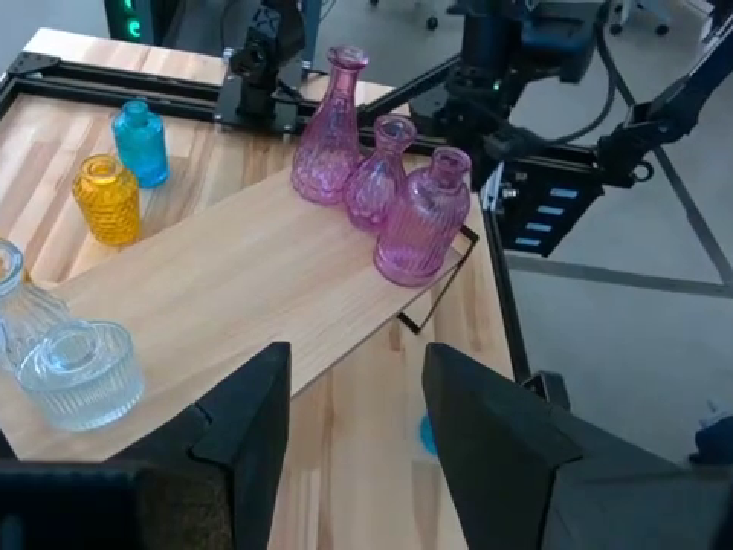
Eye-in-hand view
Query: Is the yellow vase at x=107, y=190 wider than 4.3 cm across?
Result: yes
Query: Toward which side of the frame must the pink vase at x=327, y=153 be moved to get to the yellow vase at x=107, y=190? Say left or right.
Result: left
